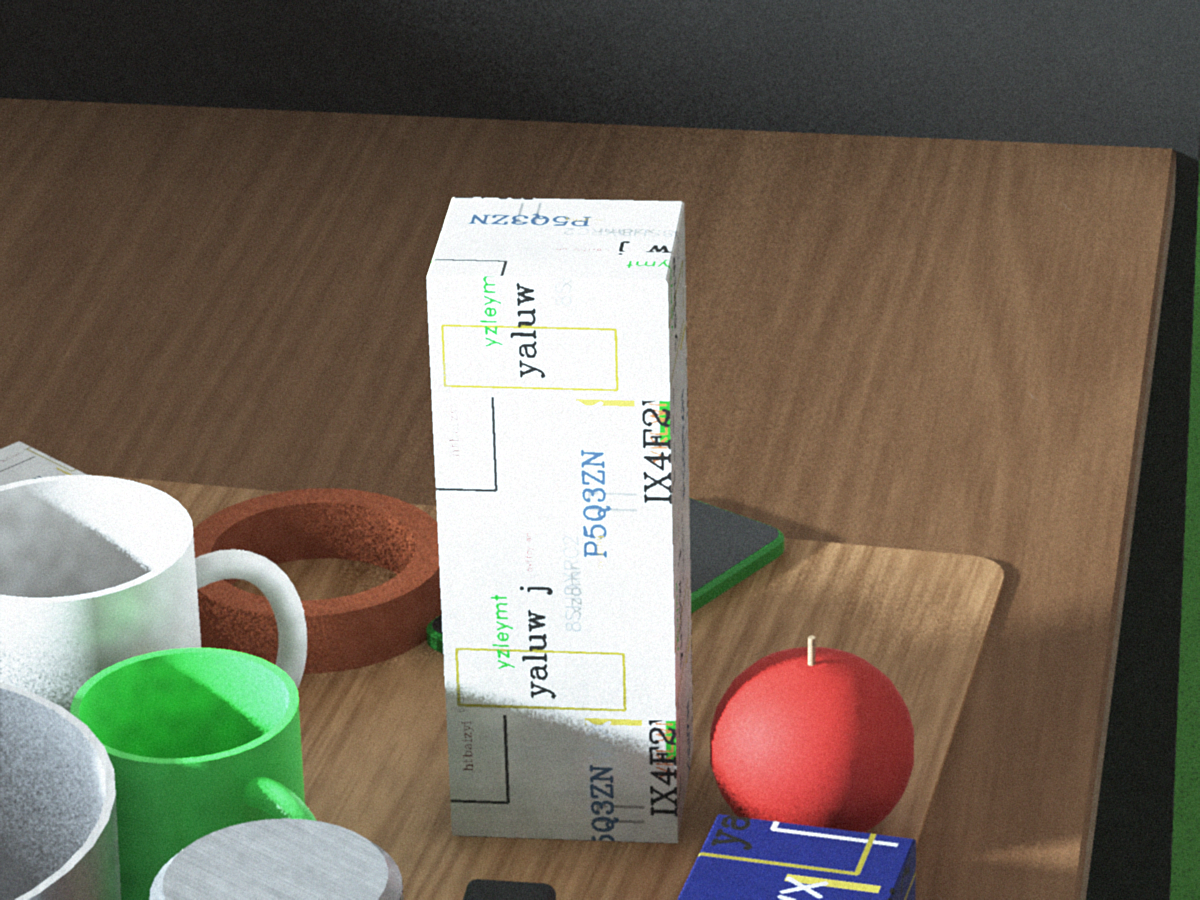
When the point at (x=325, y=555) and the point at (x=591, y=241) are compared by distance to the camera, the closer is the point at (x=591, y=241).
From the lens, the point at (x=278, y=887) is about 1.32 m away.
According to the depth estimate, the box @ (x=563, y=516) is 1.48 m from the camera.
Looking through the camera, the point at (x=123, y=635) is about 1.49 m away.
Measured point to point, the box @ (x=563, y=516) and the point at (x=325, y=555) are 0.26 m apart.
